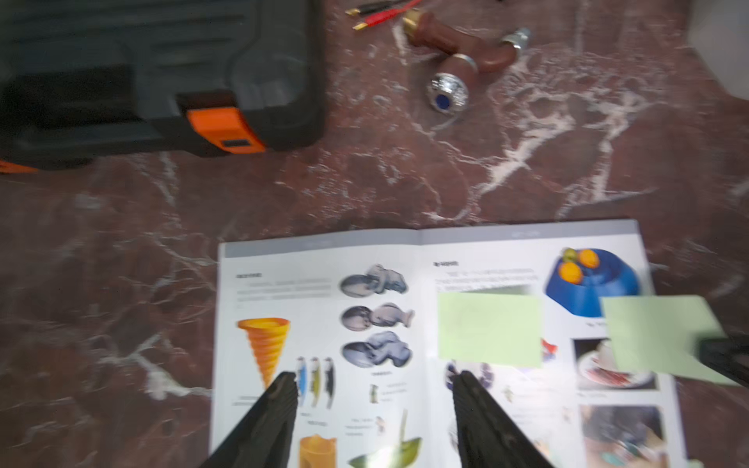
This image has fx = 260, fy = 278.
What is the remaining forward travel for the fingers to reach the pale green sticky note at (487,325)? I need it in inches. 3.9 inches
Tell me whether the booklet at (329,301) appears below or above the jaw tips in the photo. Above
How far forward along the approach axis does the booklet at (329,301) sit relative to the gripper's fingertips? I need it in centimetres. 11.3 centimetres
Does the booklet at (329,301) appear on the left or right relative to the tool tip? Left
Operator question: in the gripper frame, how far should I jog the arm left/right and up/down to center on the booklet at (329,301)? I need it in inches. Left: 1.5 inches and down: 2.4 inches
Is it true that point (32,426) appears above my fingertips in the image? No
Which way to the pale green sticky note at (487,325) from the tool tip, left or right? Right
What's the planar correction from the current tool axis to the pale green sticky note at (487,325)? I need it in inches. Right: 3.7 inches and down: 3.0 inches
